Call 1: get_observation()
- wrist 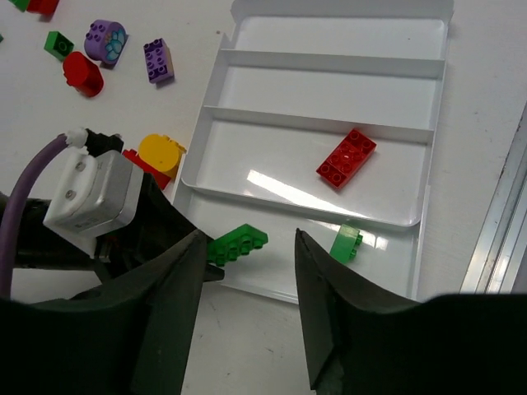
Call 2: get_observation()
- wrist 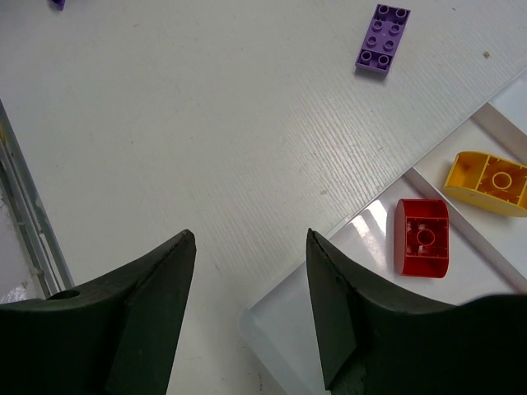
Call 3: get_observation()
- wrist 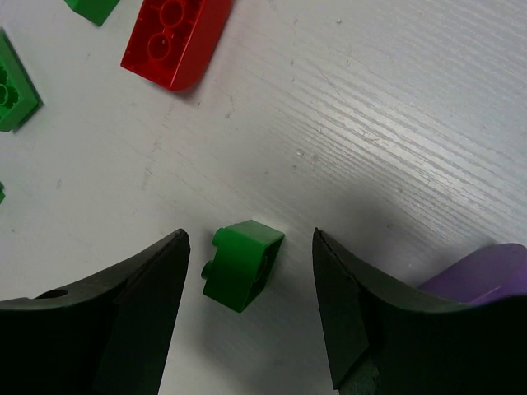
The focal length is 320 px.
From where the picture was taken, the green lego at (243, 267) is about 13.0 cm away.
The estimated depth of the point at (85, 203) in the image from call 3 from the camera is 19.3 cm.
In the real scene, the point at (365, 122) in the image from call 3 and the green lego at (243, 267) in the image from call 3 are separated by 8.3 cm, point to point.
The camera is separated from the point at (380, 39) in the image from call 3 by 13.9 cm.
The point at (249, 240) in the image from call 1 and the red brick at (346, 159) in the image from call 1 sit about 14.6 cm from each other.
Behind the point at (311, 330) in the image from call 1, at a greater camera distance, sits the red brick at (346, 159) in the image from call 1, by 24.7 cm.
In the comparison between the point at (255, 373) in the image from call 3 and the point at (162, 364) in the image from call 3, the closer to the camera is the point at (162, 364) in the image from call 3.
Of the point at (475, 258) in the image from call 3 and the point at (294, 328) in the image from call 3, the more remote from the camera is the point at (294, 328) in the image from call 3.
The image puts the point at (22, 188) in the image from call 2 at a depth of 38.9 cm.
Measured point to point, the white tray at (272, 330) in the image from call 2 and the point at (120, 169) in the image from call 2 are 23.8 cm apart.
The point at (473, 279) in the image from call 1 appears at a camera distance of 31.6 cm.
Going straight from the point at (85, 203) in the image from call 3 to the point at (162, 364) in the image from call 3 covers 12.2 cm.
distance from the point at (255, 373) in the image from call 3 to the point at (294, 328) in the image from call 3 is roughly 3.4 cm
